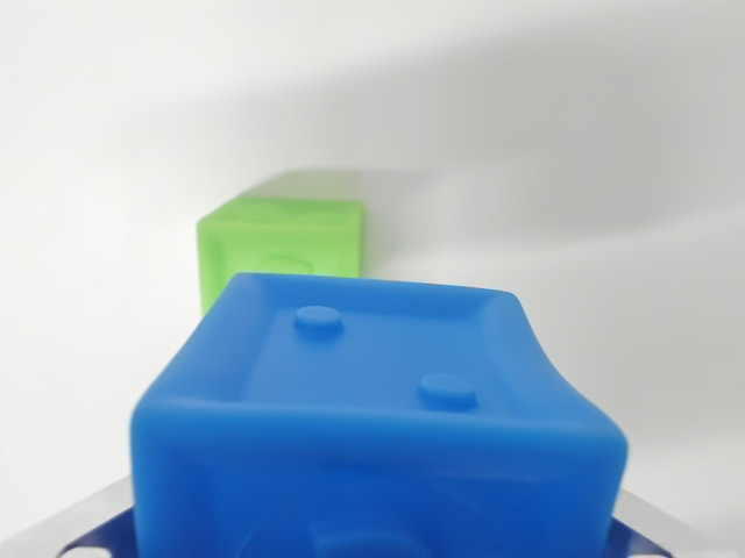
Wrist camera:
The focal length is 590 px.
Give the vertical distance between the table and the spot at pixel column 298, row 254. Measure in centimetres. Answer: 4.9 cm
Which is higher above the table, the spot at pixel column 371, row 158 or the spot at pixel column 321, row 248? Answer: the spot at pixel column 321, row 248
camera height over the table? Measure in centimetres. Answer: 24.6 cm
